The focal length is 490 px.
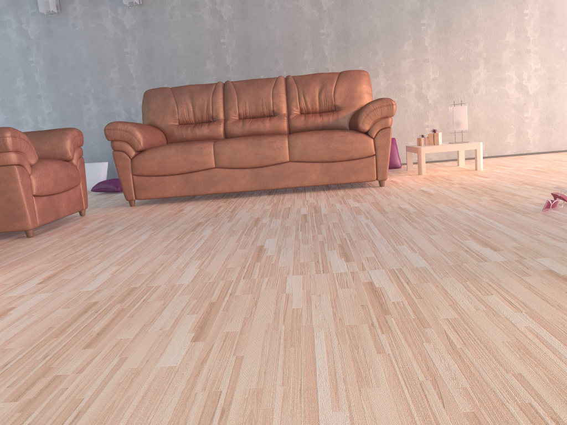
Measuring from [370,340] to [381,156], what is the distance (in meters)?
2.69

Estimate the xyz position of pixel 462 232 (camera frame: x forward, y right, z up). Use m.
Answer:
(2.03, 0.74, -0.08)

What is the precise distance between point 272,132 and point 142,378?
11.1 ft

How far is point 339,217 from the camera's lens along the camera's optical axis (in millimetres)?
2610

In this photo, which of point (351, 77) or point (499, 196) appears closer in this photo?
point (499, 196)

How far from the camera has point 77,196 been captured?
3.36m

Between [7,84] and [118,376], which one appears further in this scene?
[7,84]

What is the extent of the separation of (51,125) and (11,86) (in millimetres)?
591

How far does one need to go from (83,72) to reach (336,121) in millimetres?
2947

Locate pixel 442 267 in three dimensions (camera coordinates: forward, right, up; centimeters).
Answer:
(158, 51, -18)

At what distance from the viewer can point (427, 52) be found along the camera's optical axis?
5.16 m

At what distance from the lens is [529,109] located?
5221 millimetres

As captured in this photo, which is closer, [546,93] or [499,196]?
[499,196]

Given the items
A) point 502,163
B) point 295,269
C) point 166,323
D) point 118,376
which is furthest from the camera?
point 502,163

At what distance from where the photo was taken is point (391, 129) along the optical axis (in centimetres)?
360

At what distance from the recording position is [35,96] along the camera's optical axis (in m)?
5.38

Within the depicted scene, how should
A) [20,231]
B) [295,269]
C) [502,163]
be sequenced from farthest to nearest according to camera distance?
[502,163] → [20,231] → [295,269]

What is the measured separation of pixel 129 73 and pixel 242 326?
472 centimetres

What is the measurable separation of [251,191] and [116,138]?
3.74ft

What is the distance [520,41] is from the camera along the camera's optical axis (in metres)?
5.11

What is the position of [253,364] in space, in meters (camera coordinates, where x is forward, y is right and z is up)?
(1.02, -0.06, -0.32)

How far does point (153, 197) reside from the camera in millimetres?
3753

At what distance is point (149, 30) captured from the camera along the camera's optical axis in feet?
17.2
